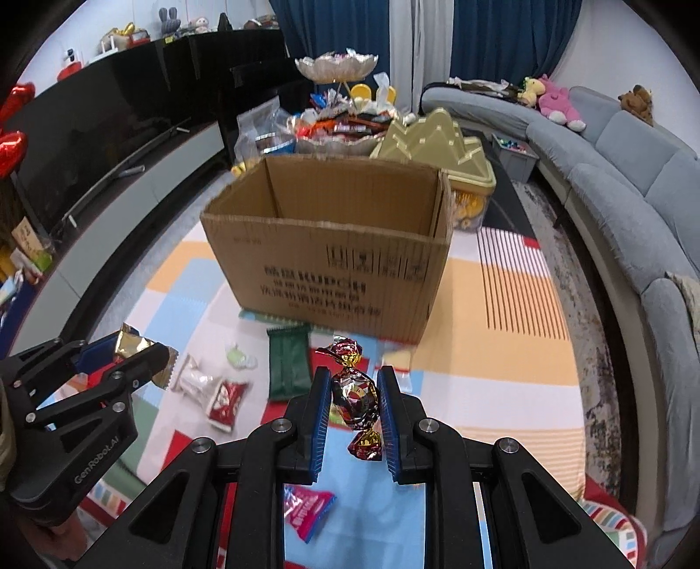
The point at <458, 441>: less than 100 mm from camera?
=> Yep.
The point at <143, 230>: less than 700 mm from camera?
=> Nope.
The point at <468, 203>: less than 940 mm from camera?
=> Yep.
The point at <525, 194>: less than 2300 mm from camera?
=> Yep.
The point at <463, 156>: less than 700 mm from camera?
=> Yep.
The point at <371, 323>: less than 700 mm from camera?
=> Yep.
